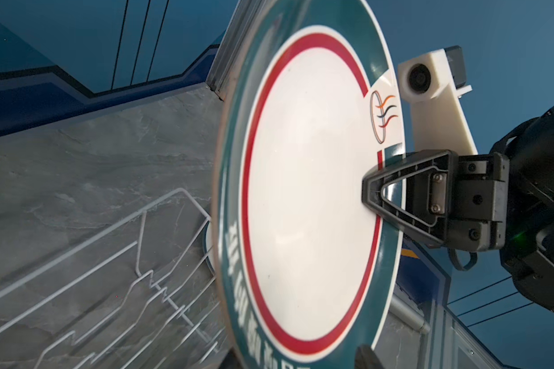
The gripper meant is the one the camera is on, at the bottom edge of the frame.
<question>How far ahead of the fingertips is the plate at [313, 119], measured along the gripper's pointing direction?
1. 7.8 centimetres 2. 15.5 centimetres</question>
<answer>1</answer>
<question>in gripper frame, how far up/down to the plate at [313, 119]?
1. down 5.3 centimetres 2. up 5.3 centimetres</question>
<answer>2</answer>
